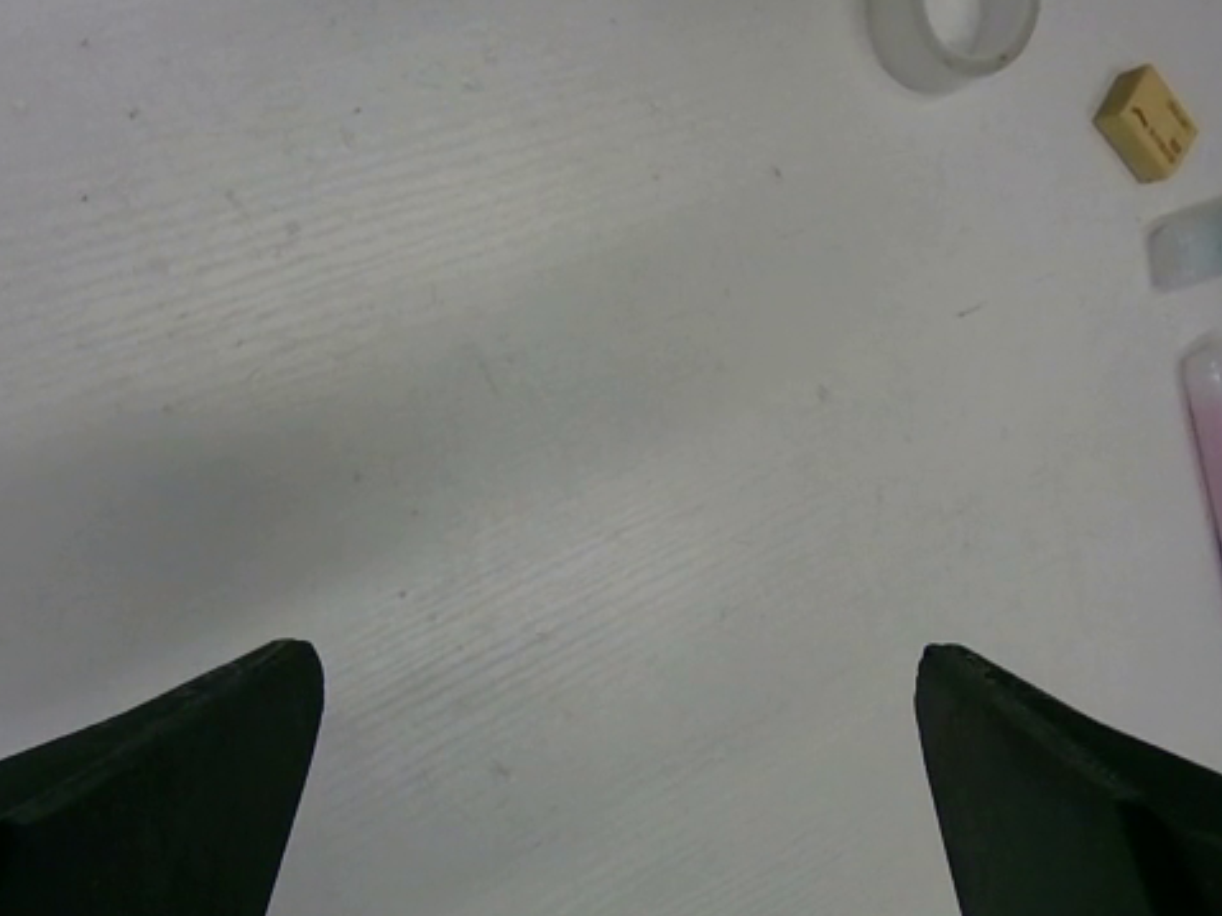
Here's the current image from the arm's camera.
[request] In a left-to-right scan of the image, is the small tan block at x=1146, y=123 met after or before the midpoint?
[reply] after
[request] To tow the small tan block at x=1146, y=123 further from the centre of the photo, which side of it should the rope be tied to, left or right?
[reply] right
